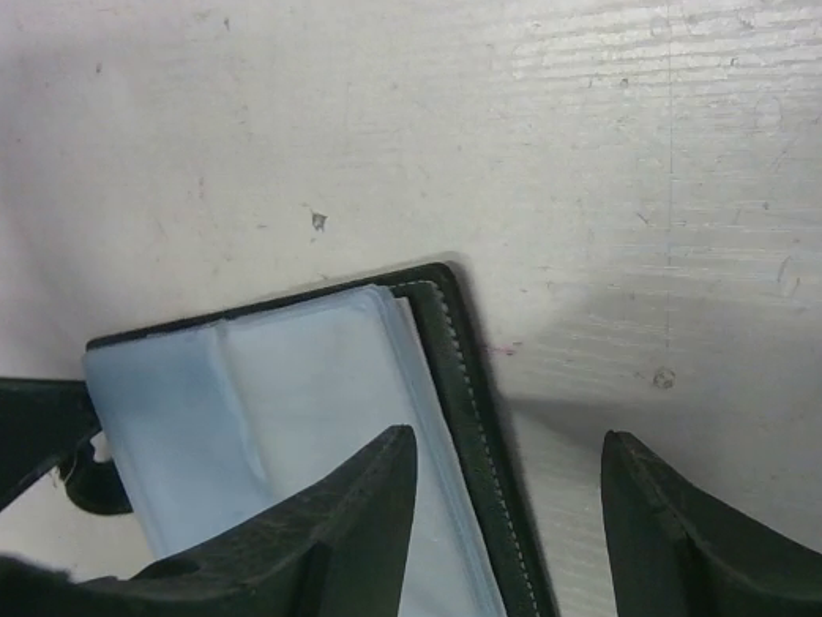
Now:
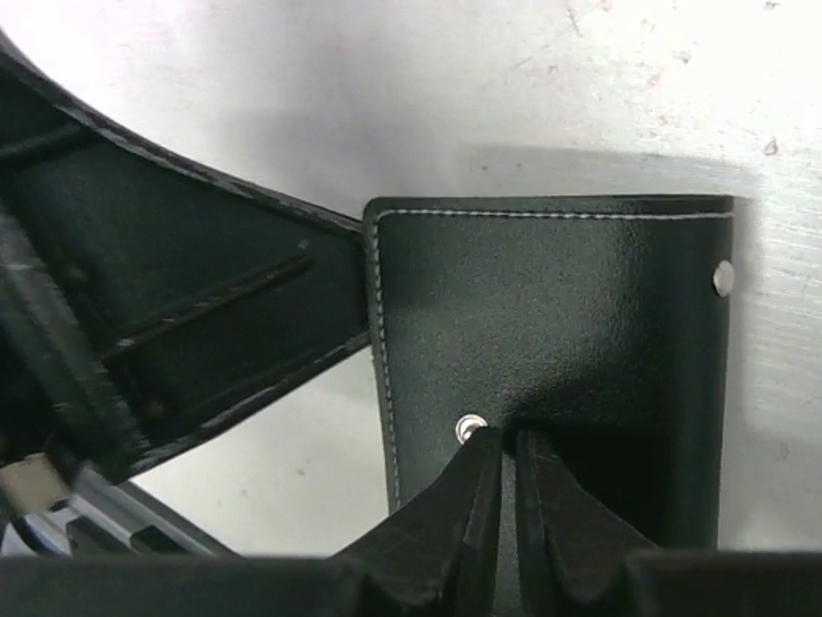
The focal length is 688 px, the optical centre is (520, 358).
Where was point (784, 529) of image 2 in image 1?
hidden
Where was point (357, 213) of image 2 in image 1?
[64, 359]
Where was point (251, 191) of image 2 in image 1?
out of view
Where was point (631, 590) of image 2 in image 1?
on the gripper
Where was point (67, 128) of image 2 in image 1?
moved
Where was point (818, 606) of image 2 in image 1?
on the gripper
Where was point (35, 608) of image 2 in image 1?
on the gripper
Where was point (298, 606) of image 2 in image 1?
on the gripper
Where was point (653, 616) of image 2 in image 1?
on the gripper
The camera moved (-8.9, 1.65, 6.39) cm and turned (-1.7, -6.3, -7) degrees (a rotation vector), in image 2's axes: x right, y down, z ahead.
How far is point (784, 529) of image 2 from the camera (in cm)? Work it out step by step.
Same point in image 1: hidden, so can't triangulate
Estimated depth ≈ 15.0 cm
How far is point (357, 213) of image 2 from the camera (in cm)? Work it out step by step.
Same point in image 1: (64, 359)
Lens distortion: small
Corrected for the turn = (64, 359) rotated by (1.7, 6.3, 7) degrees = (169, 291)
Disparity in x = 169 − 357 = -188 px
Pixels from centre = 169 − 520 = -351 px
Depth = (focal length × move right − pixels from centre × move ahead) / disparity = (688 × (-8.9) − (-351) × 6.39) / (-188) = (-6123.2 − (-2242.89)) / (-188) = -3880.31 / (-188) = 20.6 cm
